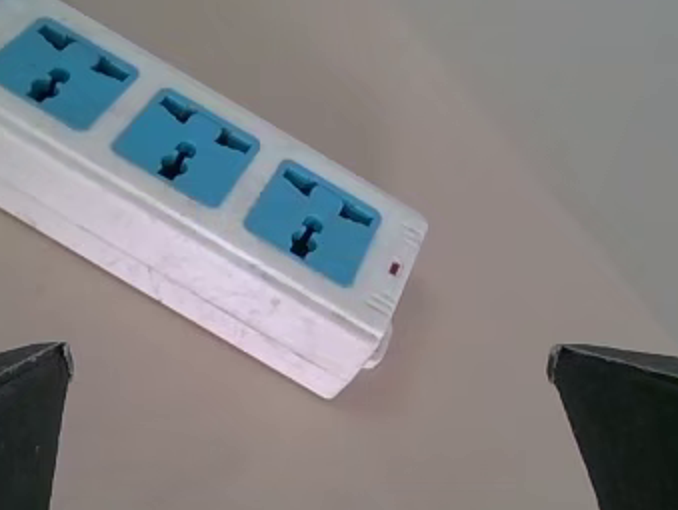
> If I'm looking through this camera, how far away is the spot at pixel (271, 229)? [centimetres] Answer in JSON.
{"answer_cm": 22.9}
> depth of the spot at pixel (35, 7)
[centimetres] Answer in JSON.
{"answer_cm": 23.9}
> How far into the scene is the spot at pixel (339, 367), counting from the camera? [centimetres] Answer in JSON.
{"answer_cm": 23.4}
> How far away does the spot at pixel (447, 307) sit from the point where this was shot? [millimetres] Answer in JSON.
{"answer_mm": 295}
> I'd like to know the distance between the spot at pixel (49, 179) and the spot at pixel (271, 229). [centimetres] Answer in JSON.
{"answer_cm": 6.5}
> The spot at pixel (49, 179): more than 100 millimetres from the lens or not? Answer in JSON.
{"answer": true}
